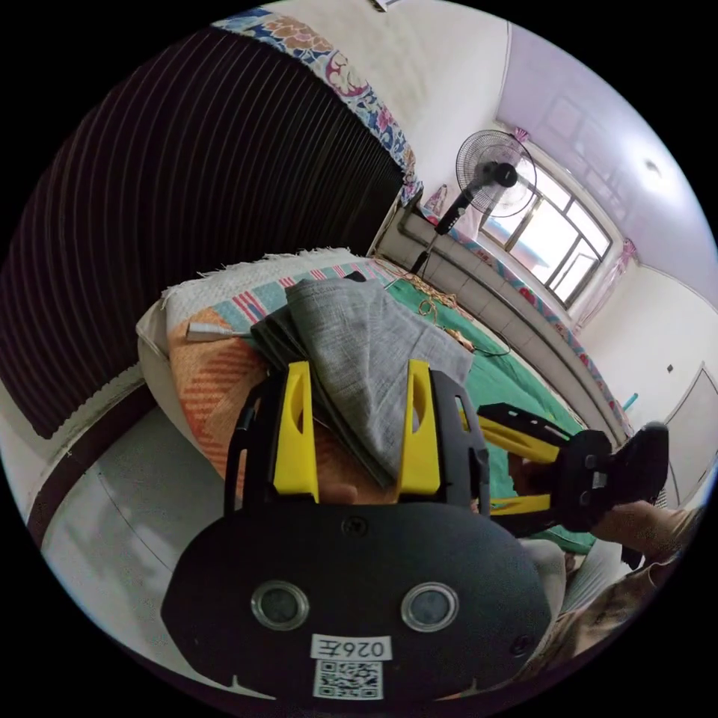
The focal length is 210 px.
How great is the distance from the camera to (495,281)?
3.864 ft

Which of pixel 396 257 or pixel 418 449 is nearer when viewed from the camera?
pixel 418 449

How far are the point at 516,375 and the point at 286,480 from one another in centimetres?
90.2

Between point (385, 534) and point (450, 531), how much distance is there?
0.018 meters

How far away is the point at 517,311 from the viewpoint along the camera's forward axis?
120.4cm

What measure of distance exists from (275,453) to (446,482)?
0.199ft

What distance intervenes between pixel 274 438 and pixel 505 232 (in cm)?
362.2

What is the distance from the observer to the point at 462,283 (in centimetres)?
128.3

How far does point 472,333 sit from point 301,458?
83.0 cm

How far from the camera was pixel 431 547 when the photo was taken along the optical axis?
0.131 feet

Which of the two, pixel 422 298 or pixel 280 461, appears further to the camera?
pixel 422 298

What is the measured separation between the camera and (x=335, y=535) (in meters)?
0.044

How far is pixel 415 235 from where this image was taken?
1.242 meters

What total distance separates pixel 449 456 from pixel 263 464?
0.220 feet

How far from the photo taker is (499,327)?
1334 mm

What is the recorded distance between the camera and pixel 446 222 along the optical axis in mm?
1005

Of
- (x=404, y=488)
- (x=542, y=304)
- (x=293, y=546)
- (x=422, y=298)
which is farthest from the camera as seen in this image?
(x=542, y=304)

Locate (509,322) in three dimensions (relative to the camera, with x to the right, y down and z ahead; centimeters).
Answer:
(106.9, -30.2, 127.7)

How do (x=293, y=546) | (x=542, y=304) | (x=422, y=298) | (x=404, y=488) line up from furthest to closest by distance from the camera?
(x=542, y=304) > (x=422, y=298) > (x=404, y=488) > (x=293, y=546)

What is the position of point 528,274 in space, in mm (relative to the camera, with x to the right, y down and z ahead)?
(2405, -1299, 2292)

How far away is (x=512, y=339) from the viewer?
1.330 m

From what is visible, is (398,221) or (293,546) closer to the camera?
(293,546)

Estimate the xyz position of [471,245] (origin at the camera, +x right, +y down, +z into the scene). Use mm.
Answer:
(712, -763, 1119)
